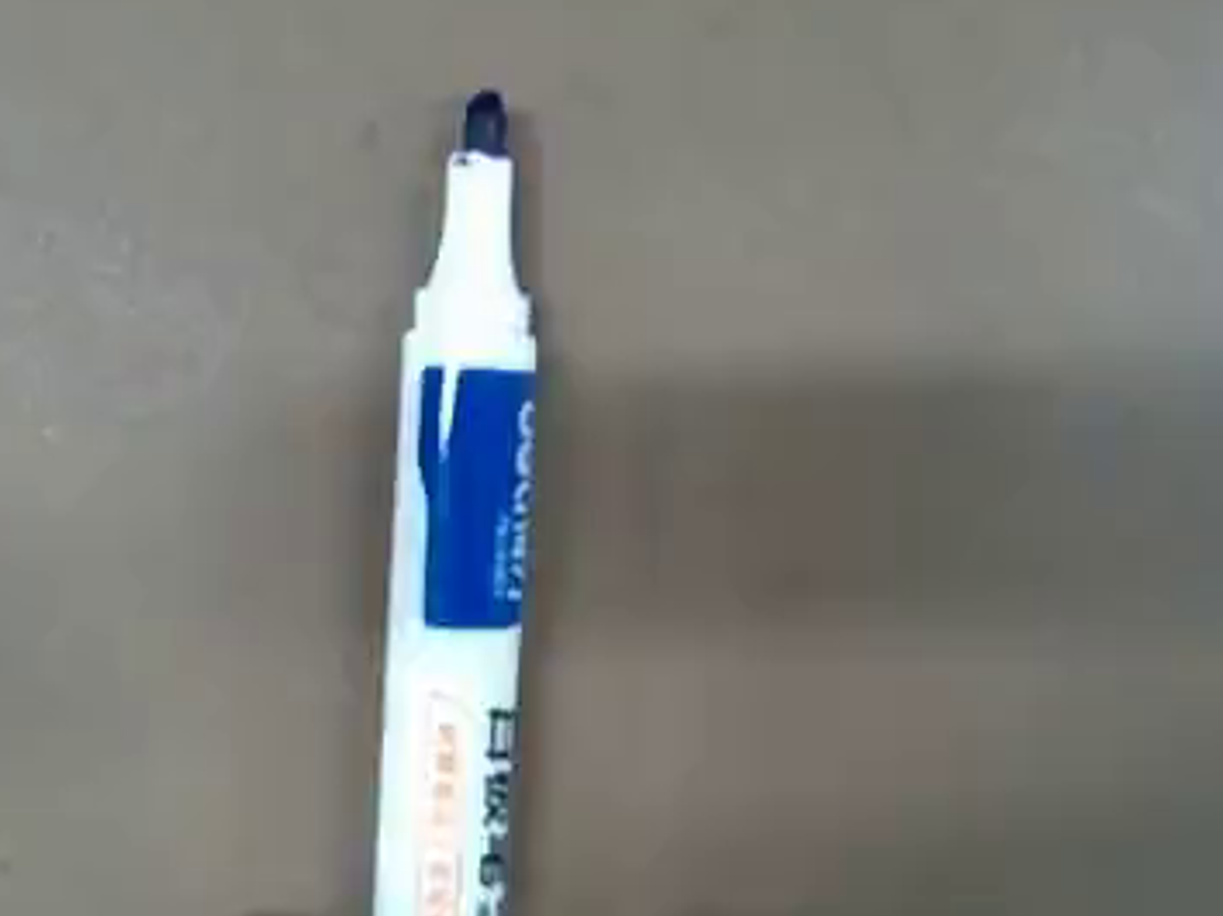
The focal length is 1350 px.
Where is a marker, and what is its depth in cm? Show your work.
Pixel: (464, 354)
Endpoints: (386, 687), (517, 695)
Apparent span = sqrt((517 - 386)^2 + (695 - 687)^2) = 131 px
Real span ≈ 1.4 cm
Distance from the camera = focal length * real span / apparent span = 1350 * 1.4 / 131 = 14.4 cm
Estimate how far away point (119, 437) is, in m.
0.156
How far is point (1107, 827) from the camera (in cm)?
16.0
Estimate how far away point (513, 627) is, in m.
0.148
